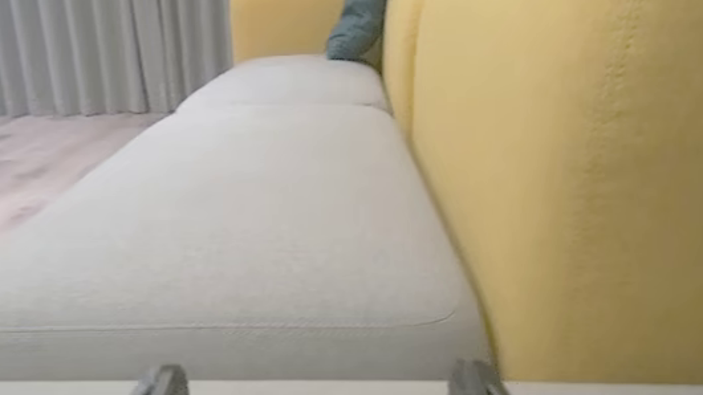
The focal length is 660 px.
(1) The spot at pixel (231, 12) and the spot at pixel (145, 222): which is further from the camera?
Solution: The spot at pixel (231, 12).
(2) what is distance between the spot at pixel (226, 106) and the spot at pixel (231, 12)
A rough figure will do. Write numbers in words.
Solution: One hundred forty-three centimetres.
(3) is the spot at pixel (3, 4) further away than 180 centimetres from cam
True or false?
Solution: True.
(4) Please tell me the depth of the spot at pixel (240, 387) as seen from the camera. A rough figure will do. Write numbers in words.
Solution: Forty centimetres.
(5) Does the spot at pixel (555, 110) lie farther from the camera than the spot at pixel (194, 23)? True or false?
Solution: False.
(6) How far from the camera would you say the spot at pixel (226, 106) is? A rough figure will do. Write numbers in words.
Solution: One hundred fifty-nine centimetres.
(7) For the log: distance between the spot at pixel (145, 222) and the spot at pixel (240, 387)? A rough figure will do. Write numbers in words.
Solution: Thirty-eight centimetres.
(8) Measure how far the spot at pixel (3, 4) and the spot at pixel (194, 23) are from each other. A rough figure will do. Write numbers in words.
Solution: One hundred three centimetres.
